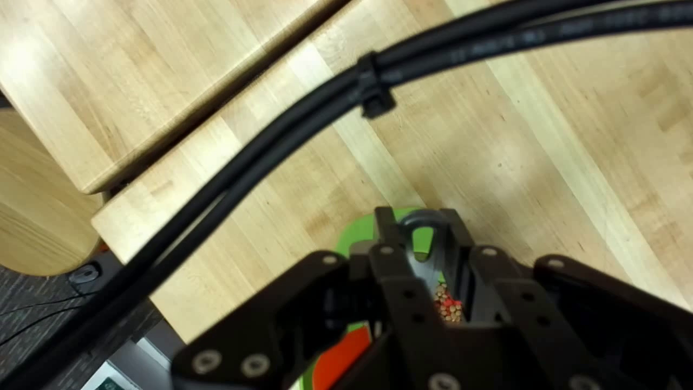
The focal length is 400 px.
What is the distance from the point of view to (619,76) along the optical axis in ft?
1.012

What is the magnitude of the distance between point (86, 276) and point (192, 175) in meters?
1.368

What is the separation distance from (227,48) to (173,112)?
0.258ft

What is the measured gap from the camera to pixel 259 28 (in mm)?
334

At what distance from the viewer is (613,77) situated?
1.014 ft

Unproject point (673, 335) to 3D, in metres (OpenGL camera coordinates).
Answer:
(0.075, -0.032, -0.092)

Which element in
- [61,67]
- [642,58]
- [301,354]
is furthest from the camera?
[61,67]

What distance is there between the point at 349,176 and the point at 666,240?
0.884 ft

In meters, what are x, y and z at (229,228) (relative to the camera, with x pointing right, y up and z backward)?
(-0.112, -0.032, -0.381)

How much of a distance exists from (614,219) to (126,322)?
1828 millimetres

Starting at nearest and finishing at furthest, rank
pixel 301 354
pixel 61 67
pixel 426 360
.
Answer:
pixel 426 360 < pixel 301 354 < pixel 61 67

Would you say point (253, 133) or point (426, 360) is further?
point (253, 133)

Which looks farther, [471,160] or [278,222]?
[278,222]

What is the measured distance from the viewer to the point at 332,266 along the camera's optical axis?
0.116 m

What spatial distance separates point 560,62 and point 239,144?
276 millimetres

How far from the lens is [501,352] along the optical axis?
0.087 m

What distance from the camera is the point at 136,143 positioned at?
37.6 cm

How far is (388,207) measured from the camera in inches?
6.49

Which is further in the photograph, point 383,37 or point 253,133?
point 253,133

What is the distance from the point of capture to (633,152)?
32.0 cm

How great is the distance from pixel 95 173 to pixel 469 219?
35.9 cm

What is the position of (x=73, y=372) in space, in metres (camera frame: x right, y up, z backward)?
(-1.195, -0.780, -1.741)

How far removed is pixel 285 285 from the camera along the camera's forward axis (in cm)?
10.7
